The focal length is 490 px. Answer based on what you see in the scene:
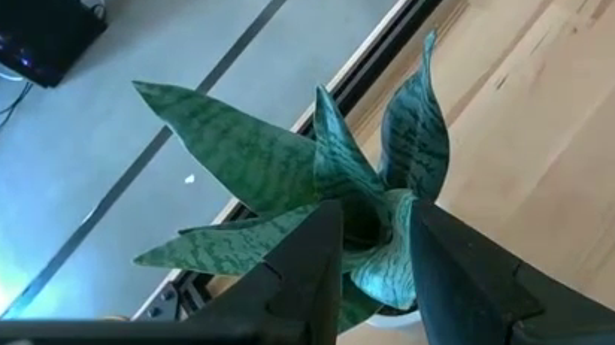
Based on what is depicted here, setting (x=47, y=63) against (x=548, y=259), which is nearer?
(x=548, y=259)

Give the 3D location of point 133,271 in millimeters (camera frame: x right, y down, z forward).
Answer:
(-610, 345, 1767)

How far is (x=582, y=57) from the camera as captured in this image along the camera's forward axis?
37.6 centimetres

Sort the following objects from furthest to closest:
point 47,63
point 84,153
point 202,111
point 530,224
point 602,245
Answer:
point 47,63 → point 84,153 → point 530,224 → point 602,245 → point 202,111

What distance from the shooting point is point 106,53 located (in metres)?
2.45

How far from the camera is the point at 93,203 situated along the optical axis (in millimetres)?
2026

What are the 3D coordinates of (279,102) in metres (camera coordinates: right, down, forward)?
(-0.096, -0.252, 1.723)

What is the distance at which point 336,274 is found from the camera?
0.270 ft

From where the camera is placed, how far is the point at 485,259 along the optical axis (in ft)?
0.25

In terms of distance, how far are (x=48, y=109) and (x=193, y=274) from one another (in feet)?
7.86

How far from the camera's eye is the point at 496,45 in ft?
1.38

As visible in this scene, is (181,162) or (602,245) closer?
(602,245)

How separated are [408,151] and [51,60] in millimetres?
2718

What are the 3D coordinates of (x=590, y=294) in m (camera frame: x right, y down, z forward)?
(0.189, 0.082, 0.316)

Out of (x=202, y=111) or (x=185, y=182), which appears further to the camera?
(x=185, y=182)

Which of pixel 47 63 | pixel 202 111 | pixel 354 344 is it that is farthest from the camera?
pixel 47 63

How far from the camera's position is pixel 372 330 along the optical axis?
0.38m

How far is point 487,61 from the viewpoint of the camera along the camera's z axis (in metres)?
0.42

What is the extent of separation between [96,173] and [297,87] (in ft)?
3.25

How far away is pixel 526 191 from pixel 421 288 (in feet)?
1.00

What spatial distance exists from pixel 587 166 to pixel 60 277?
6.645 ft

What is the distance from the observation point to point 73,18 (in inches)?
97.75

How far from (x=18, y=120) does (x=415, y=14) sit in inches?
105.90
